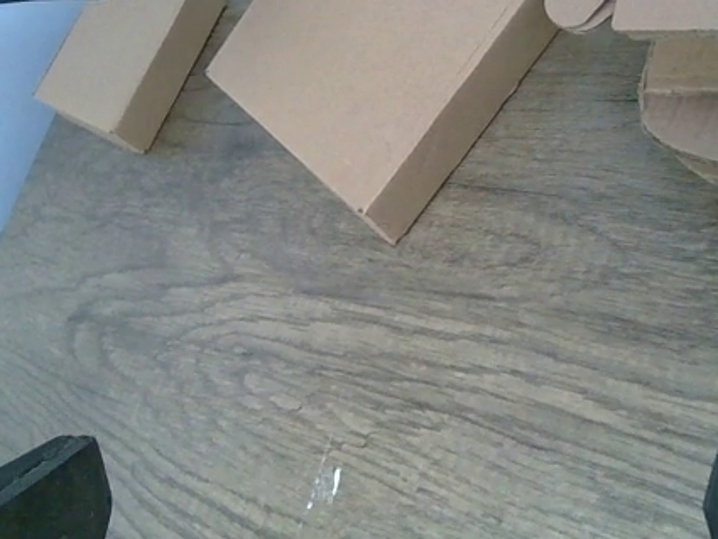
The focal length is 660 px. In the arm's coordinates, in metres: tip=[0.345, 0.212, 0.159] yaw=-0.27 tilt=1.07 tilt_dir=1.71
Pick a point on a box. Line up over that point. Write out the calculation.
Box: at (387, 39)
Going straight down, the gripper lands at: (688, 537)
Gap right in the picture: about -0.089 m
Gap up in the picture: about 0.224 m
Picture right, in the arm's axes = (cos(yaw), sin(yaw)) = (cos(-0.27), sin(-0.27)) = (0.964, -0.267)
Picture up, in the arm's axes = (-sin(yaw), cos(yaw)) = (0.267, 0.964)
Move = gap right * picture right + gap up * picture up = -0.089 * (0.964, -0.267) + 0.224 * (0.267, 0.964) = (-0.026, 0.240) m
Goal = tip + move = (0.345, 0.212) + (-0.026, 0.240) = (0.319, 0.452) m
Length of the move = sqrt((-0.026)^2 + 0.240^2) = 0.241 m
Lined up already (within 0.02 m)? 0.241 >= 0.02, so no
